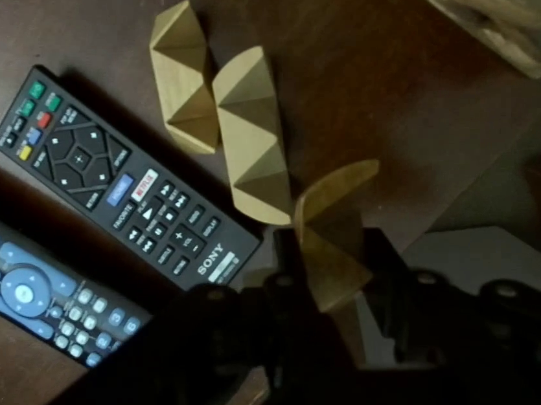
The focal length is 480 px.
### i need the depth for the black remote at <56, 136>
21.4 cm

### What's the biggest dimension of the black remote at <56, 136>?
12.7 cm

